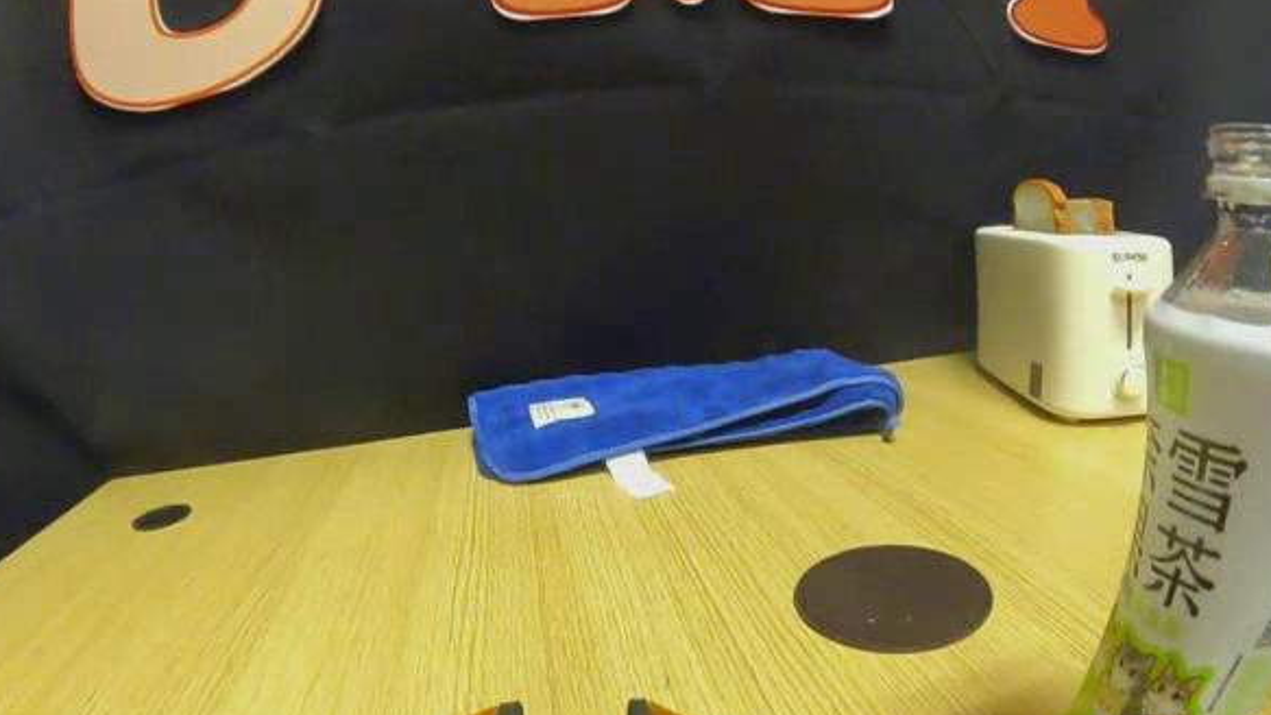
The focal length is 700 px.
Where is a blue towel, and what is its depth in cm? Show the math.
Position in the image: (559, 426)
Endpoints: (475, 438), (899, 383)
Apparent size = sqrt((899 - 475)^2 + (438 - 383)^2) = 428 px
Physical size ≈ 34.8 cm
Depth = focal length * physical size / apparent size = 700 * 34.8 / 428 = 56.9 cm
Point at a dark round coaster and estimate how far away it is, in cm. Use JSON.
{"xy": [888, 600], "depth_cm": 29.2}
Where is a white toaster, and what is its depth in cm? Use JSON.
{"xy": [1073, 284], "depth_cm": 39.2}
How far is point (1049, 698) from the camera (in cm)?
20.0
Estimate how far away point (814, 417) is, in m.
0.50
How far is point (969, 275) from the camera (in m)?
0.58
